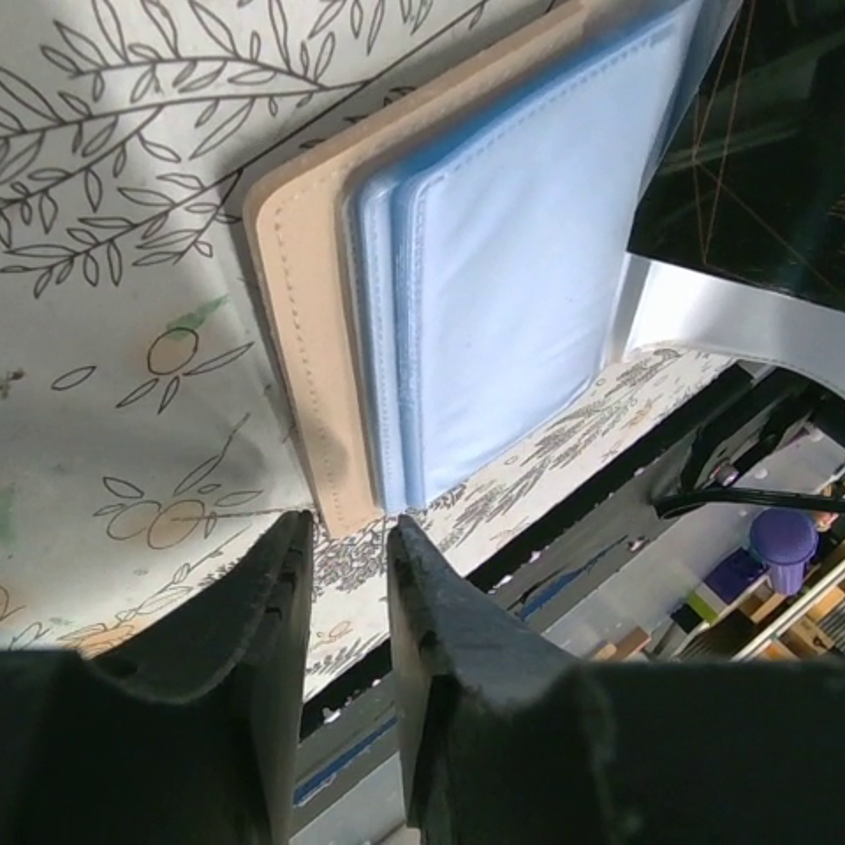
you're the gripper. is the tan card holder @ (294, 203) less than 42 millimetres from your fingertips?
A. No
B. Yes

A. No

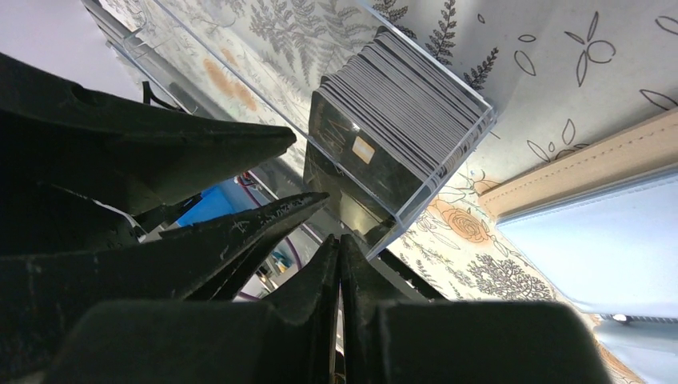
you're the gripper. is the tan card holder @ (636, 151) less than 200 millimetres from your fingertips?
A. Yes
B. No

A. Yes

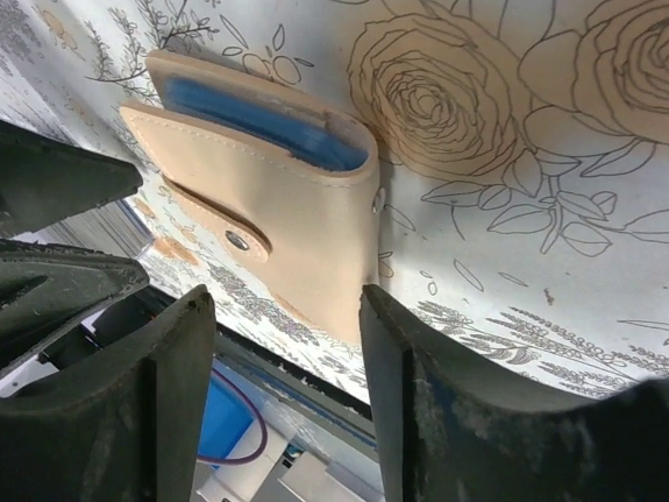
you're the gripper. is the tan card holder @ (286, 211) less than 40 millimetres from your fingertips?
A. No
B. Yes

B. Yes

